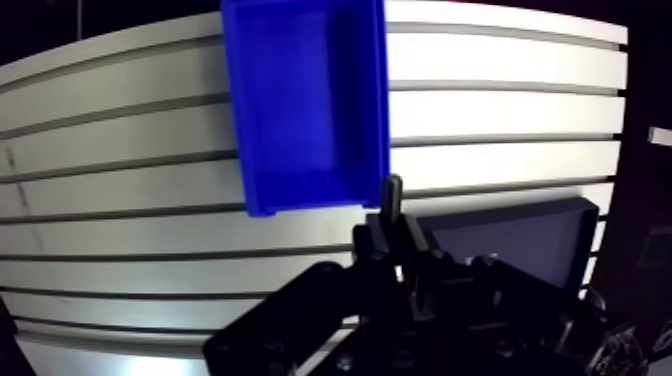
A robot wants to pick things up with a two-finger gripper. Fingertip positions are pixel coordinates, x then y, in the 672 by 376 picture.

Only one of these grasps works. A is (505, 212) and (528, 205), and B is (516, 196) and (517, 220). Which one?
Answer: B

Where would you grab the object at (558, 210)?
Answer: [[509, 266], [519, 195]]

